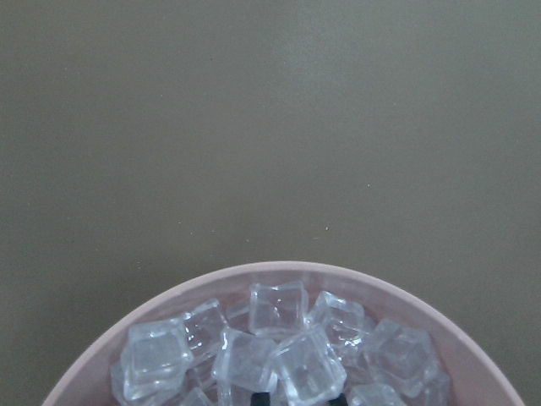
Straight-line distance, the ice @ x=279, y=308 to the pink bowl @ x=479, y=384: 0.10 metres.
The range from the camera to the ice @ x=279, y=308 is 0.17 metres.
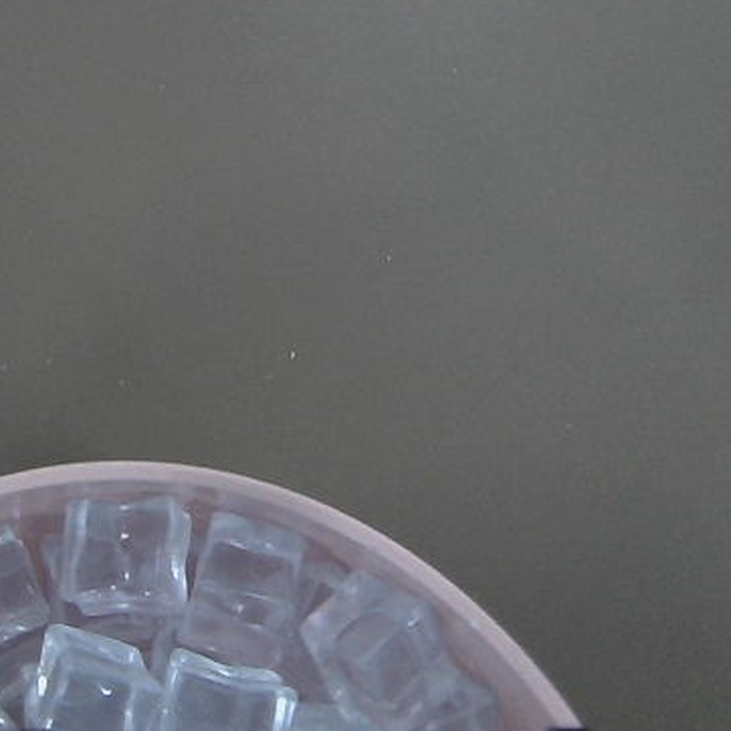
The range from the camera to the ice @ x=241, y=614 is 0.20 metres.
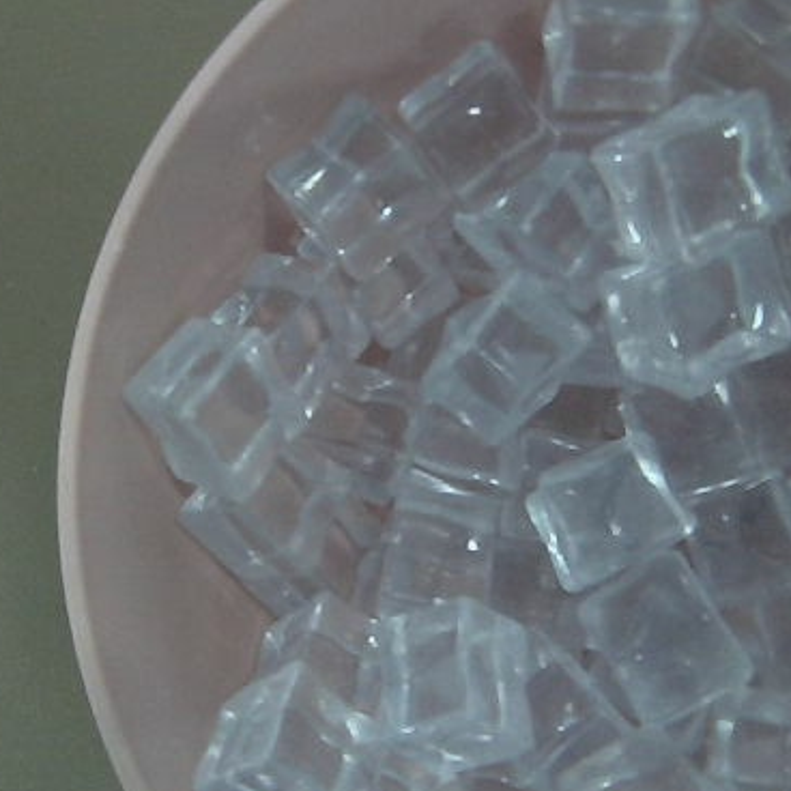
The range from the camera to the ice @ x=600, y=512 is 0.18 metres.
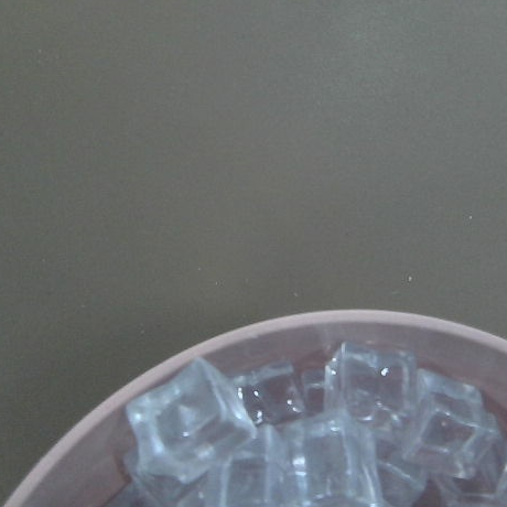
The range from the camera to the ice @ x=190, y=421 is 0.16 metres.
